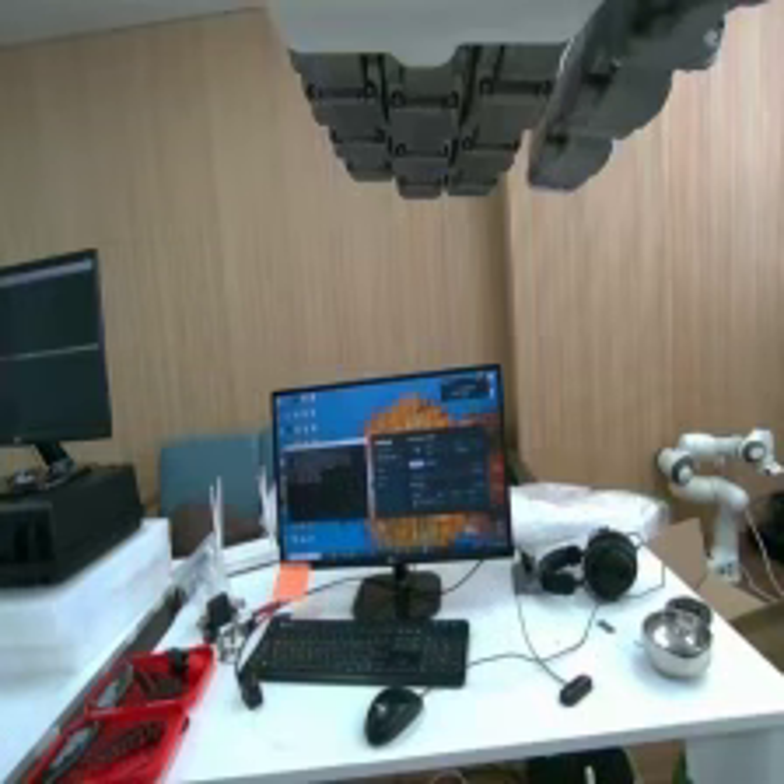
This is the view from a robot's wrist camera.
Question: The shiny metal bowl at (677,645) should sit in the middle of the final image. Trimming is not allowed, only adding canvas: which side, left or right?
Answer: right

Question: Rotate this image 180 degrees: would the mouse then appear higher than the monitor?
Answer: yes

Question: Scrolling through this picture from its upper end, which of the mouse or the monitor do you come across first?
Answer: the monitor

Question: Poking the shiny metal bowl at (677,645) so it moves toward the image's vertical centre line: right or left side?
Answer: right

